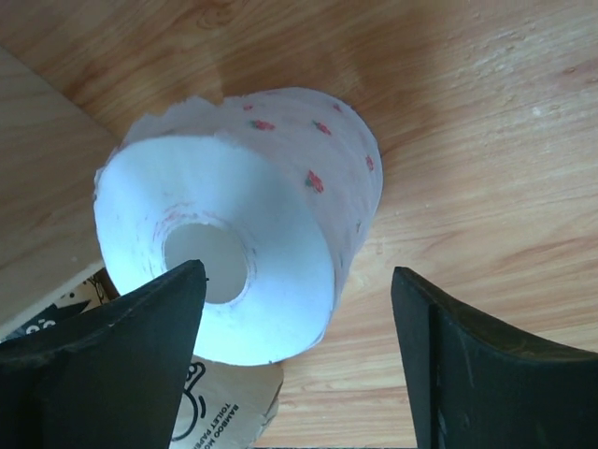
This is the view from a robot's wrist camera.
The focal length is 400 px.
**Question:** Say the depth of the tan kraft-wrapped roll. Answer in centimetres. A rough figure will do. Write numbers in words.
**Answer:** Twenty-seven centimetres.

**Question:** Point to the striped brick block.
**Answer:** No striped brick block in view.

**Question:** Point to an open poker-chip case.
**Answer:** Not found.

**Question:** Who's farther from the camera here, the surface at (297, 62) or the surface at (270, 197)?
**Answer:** The surface at (297, 62).

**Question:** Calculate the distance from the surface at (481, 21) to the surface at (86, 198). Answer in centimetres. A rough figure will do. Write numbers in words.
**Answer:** Twenty-four centimetres.

